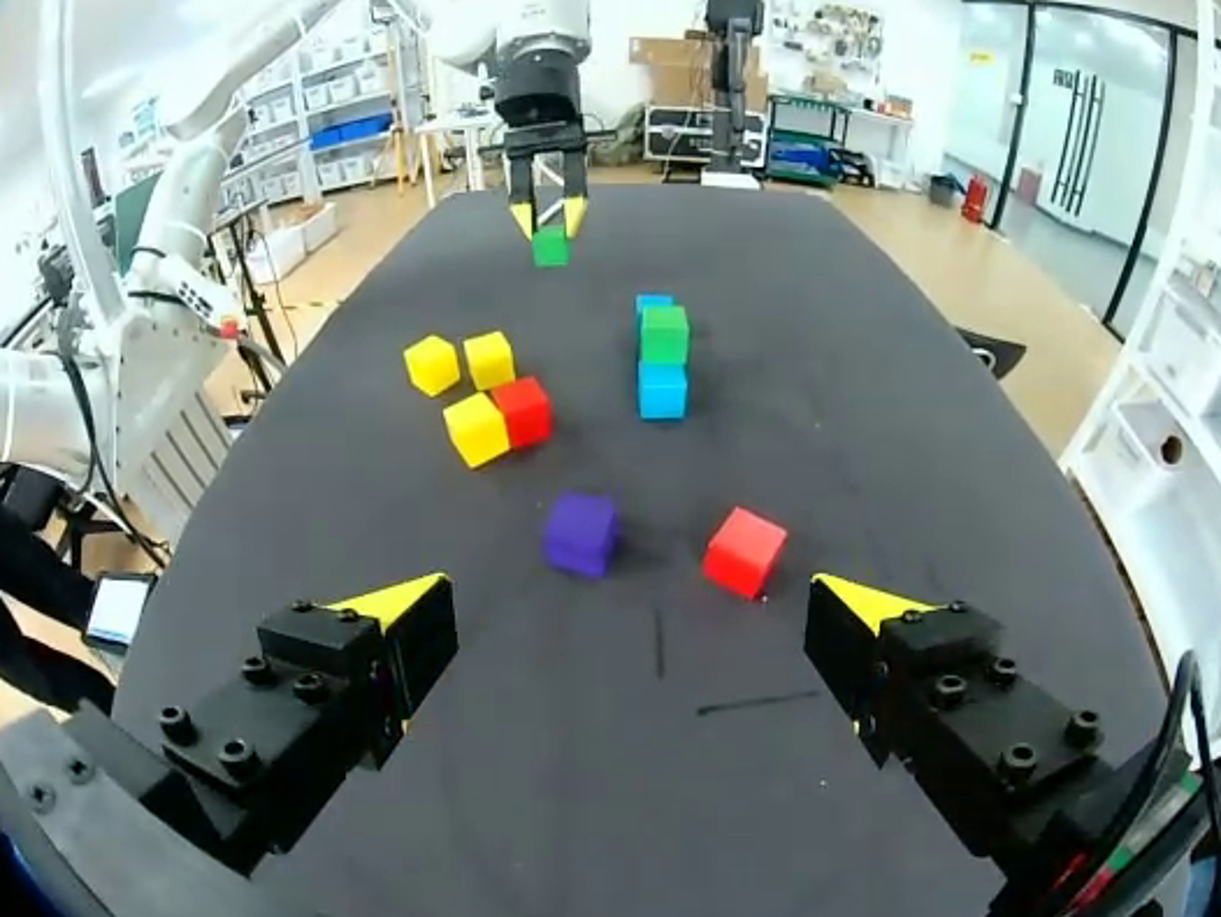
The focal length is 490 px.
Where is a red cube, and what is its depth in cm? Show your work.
Location: (743, 553)
Endpoints: (710, 538), (774, 567)
Apparent size = √((774 − 710)² + (567 − 538)²) = 70 px
Actual size ≈ 3.3 cm
Depth = focal length × actual size / apparent size = 490 × 3.3 / 70 = 23.1 cm
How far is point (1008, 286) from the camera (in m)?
2.47
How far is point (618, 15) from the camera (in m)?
3.07
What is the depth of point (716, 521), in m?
0.27
